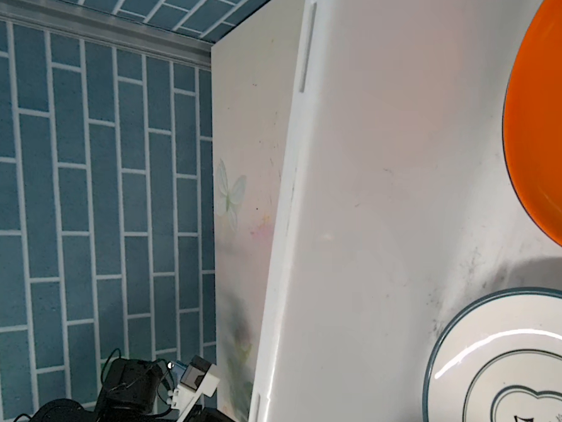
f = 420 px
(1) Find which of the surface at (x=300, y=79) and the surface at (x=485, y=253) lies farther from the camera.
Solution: surface at (x=485, y=253)
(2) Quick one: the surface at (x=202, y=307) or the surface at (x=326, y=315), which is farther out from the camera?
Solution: surface at (x=202, y=307)
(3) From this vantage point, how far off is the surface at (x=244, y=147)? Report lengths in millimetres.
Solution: 637
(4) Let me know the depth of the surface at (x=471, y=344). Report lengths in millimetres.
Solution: 273
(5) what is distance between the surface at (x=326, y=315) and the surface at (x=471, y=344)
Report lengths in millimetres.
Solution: 111
